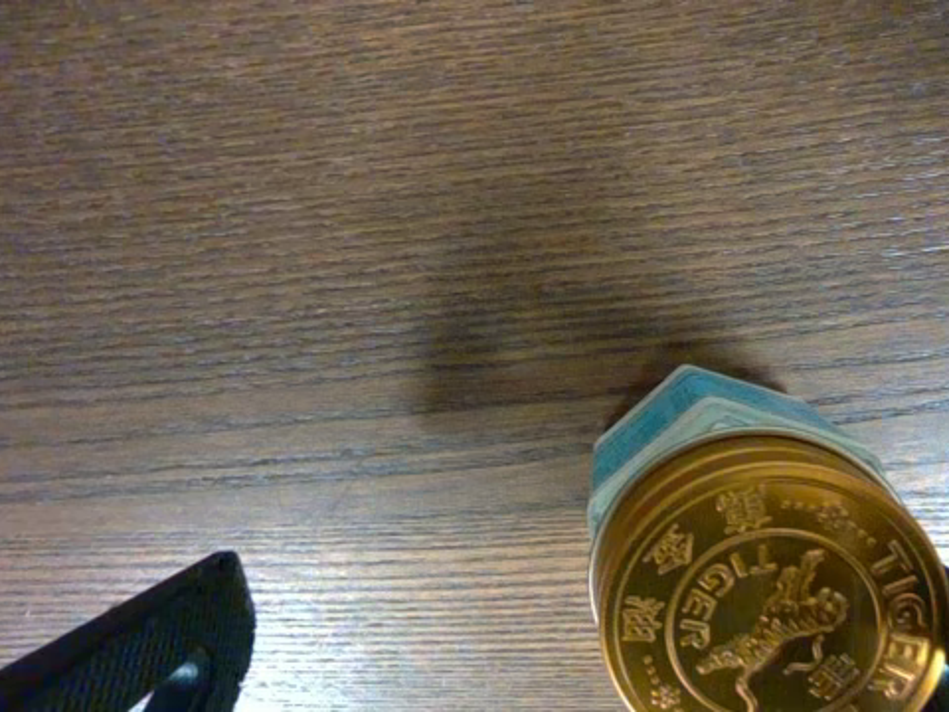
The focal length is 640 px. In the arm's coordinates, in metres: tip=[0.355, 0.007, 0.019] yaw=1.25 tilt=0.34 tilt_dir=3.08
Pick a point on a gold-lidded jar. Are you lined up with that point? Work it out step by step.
Gold-lidded jar: pixel (770, 582)
Going straight down, the gripper lands at: (578, 511)
Error right in the picture ≈ 0.026 m
Error up in the picture ≈ 0.010 m, after correcting for the viewing angle (in raw pixels, the point is below the landing spot)
Picture right, in the arm's axes = (cos(yaw), sin(yaw)) = (cos(1.25), sin(1.25)) = (0.315, 0.949)
Picture up, in the arm's axes = (-sin(yaw), cos(yaw)) = (-0.949, 0.315)
Move = error right × picture right + error up × picture up = 0.026 × (0.315, 0.949) + 0.010 × (-0.949, 0.315) = (-0.001, 0.028) m
New position = tip + move = (0.355, 0.007) + (-0.001, 0.028) = (0.354, 0.035) m
Distance to move = √((-0.001)² + 0.028²) = 0.028 m
Lined up (within 0.02 m)? 0.028 ≥ 0.02, so no
